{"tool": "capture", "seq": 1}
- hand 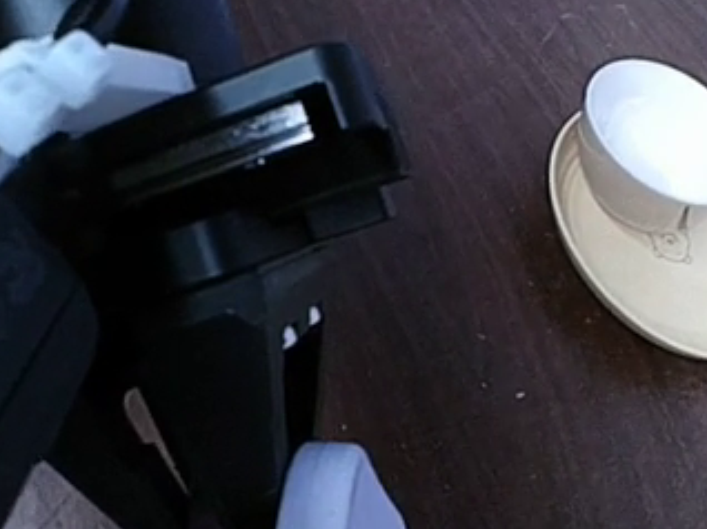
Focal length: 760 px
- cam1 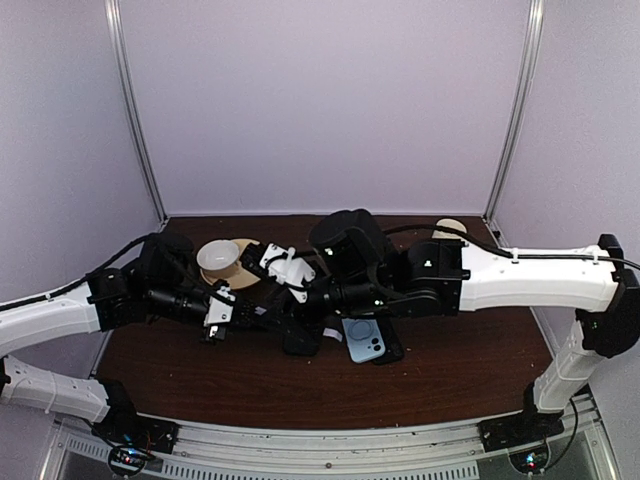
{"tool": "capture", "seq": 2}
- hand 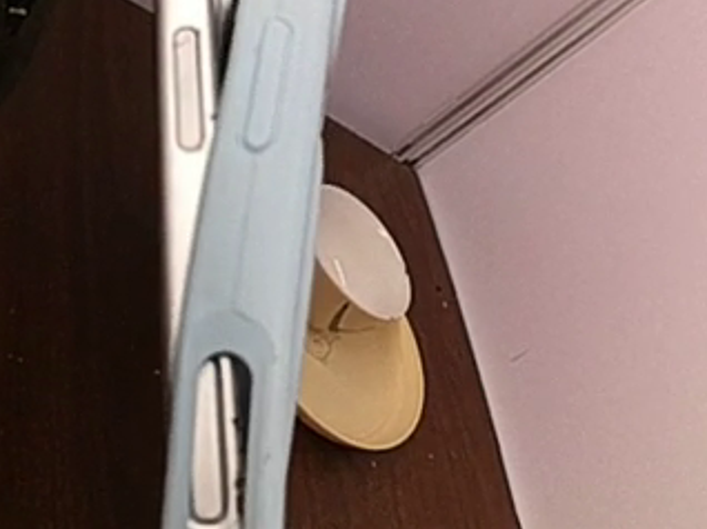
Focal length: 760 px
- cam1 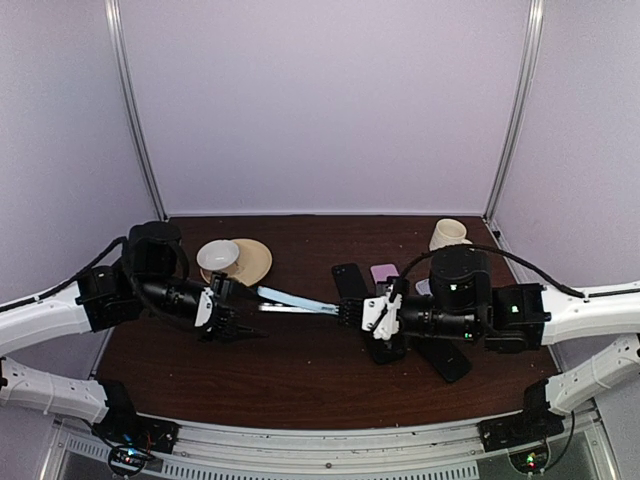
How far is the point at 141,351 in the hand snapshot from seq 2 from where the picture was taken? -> approx. 0.437 meters
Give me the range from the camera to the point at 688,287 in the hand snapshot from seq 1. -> approx. 0.450 meters
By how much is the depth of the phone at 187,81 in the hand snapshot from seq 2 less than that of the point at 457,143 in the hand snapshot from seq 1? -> 0.408 meters
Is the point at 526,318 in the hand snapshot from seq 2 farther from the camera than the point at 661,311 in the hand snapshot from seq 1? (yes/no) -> yes
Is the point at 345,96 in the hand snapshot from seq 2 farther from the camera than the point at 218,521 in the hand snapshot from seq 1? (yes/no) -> yes
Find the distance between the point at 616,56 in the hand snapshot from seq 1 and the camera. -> approx. 0.569 meters
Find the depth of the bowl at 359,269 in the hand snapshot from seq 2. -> approx. 0.548 meters
